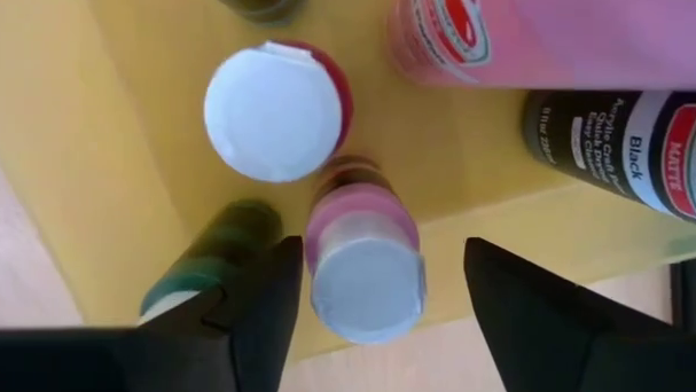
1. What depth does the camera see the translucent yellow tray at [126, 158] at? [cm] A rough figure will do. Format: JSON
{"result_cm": 18}
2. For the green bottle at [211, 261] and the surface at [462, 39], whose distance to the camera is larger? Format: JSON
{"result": "green bottle at [211, 261]"}
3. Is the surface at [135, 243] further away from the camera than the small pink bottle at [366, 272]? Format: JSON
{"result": true}
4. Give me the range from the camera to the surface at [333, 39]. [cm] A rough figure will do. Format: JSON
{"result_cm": 16}
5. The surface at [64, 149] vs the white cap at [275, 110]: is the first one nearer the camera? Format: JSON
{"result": false}
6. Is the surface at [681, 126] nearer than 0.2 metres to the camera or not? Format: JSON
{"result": true}
